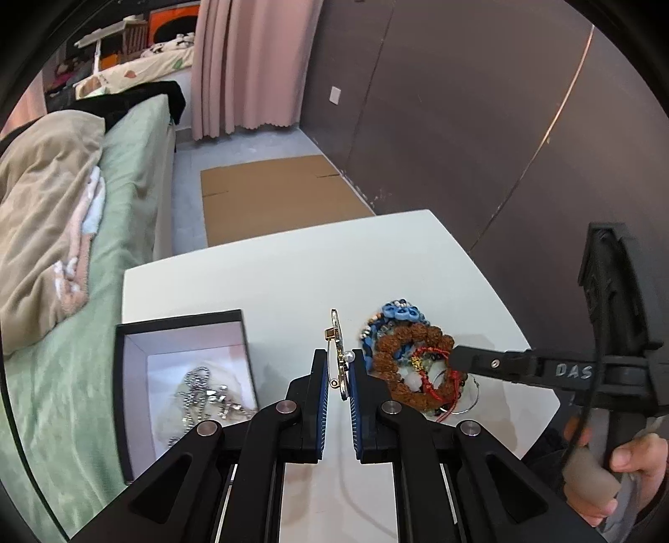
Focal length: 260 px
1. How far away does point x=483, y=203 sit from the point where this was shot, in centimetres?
61.2
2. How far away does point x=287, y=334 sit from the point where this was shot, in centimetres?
23.2
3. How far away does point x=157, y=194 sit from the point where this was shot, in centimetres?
52.2
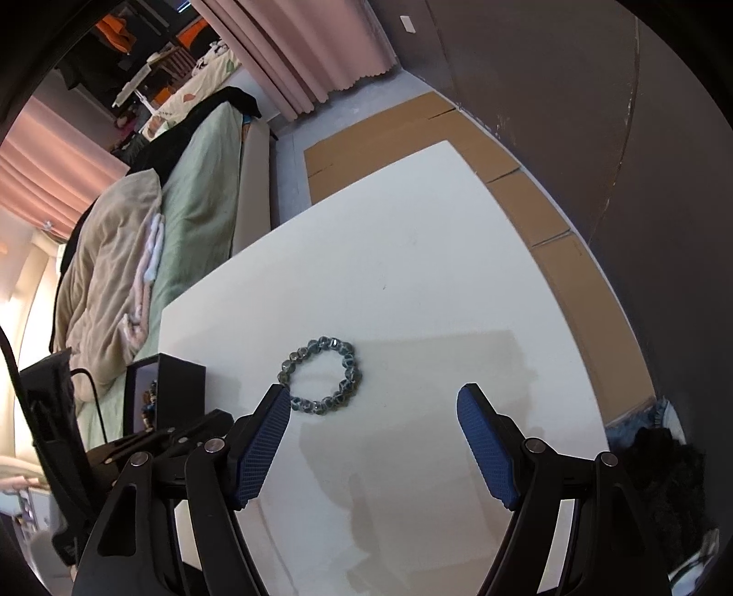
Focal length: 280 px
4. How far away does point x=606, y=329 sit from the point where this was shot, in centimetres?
46.9
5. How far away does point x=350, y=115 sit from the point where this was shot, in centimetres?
113.8
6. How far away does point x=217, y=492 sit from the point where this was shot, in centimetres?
5.4
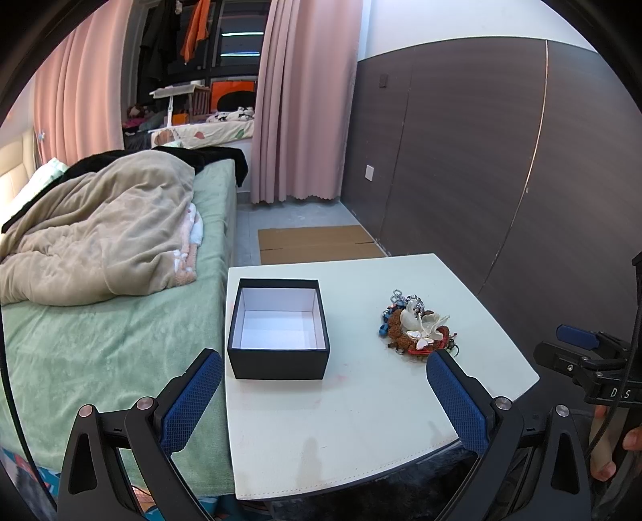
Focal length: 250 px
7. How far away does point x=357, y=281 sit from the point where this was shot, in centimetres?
43.5
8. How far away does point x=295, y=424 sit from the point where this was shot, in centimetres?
22.6
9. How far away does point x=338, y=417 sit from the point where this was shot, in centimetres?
23.8
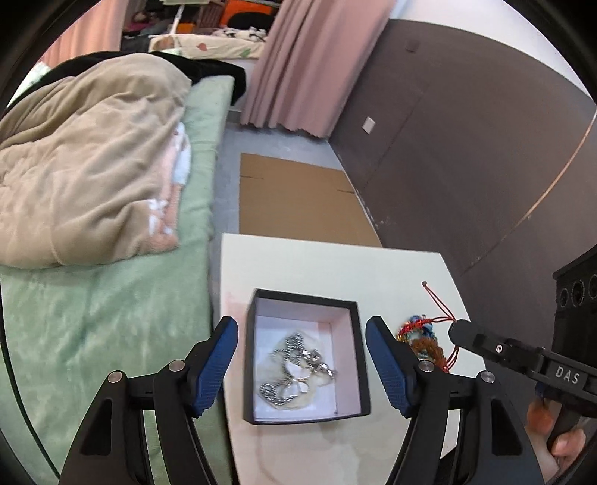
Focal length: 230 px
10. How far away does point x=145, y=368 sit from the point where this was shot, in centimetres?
17.0
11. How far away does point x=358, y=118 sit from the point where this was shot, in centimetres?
129.9
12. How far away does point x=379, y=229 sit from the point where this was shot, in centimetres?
115.4
